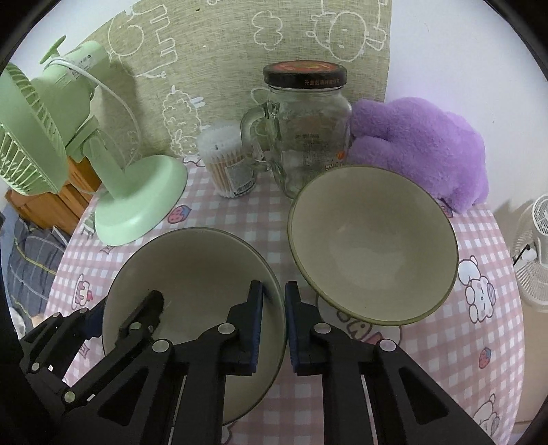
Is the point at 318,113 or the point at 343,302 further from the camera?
the point at 318,113

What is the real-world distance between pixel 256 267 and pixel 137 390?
0.09 meters

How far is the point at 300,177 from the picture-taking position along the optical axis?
0.20 meters

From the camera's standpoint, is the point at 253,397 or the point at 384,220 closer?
the point at 253,397

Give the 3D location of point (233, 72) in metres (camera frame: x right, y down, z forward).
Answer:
(-0.049, -0.202, 0.202)

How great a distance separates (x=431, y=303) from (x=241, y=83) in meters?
0.29

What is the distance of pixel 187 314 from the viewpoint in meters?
0.15

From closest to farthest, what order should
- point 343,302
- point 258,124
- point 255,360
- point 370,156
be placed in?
point 255,360, point 343,302, point 258,124, point 370,156

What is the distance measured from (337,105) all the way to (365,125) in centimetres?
7.7

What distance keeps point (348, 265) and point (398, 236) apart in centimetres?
5.1

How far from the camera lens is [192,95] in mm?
228

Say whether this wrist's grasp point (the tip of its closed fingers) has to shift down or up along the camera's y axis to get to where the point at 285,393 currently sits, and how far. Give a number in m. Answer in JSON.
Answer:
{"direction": "down", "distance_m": 0.086}

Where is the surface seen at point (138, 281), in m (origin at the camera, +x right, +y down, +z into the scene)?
(-0.097, 0.034, 0.128)

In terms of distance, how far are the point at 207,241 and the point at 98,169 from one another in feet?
0.71

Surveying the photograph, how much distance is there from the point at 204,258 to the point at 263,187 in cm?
13.6

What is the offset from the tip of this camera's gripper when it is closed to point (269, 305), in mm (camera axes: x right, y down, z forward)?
(-3, 1, -20)

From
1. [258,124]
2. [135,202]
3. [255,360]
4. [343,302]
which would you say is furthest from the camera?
[135,202]

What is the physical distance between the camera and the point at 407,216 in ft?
0.48

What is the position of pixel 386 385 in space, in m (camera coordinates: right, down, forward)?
(0.037, 0.049, 0.048)

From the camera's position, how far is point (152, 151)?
0.31 metres

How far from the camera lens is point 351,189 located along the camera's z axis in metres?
0.16

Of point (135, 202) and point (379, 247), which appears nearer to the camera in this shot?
point (379, 247)

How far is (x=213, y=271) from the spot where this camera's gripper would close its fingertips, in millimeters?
45

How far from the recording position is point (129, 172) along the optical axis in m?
0.28

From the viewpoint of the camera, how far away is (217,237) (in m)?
0.13

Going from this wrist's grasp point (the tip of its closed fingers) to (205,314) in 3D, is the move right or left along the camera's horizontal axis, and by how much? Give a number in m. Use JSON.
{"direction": "left", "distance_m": 0.054}

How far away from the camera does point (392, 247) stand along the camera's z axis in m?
0.15
